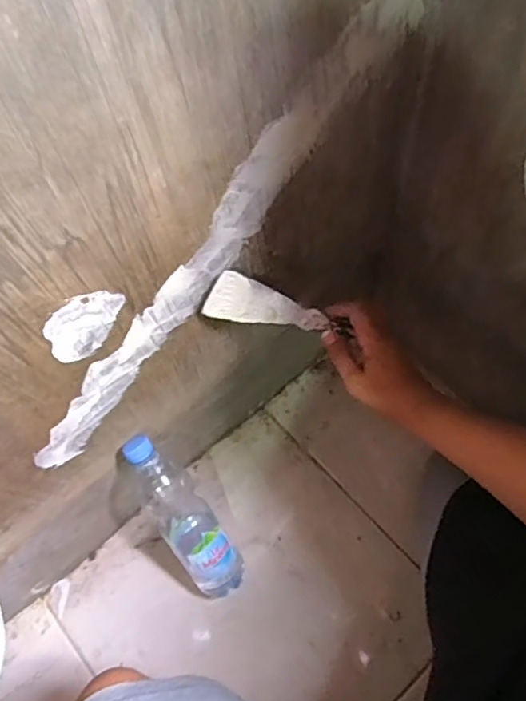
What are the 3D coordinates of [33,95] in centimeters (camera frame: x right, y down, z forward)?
(-12.2, -13.5, 30.8)

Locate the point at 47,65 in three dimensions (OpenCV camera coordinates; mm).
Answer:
(-112, -148, 302)

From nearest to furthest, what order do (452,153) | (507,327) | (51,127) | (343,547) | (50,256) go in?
(51,127) → (50,256) → (452,153) → (507,327) → (343,547)

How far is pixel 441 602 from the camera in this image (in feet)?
1.89

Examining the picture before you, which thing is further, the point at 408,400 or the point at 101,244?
the point at 408,400

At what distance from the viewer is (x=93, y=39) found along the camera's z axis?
0.31 metres

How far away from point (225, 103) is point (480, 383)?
1.740 feet

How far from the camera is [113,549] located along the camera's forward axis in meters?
0.79

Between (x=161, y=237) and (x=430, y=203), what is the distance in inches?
13.37

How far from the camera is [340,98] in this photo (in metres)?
0.49

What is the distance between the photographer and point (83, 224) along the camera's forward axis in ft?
1.29

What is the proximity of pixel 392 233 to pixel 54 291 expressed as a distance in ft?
1.50

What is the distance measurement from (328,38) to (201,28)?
12.2 centimetres

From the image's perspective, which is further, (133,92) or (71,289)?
(71,289)

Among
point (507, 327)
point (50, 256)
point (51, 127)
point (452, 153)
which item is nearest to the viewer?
point (51, 127)

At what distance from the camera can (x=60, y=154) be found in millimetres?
342

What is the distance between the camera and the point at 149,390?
612mm

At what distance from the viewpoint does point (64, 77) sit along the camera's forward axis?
0.31 metres

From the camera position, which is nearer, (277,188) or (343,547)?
(277,188)

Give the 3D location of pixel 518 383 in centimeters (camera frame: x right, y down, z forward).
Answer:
(31.4, 4.1, 71.7)

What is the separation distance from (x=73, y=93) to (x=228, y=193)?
0.17 m

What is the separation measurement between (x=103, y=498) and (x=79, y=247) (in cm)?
41.7

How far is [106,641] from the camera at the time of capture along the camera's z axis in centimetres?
74.7
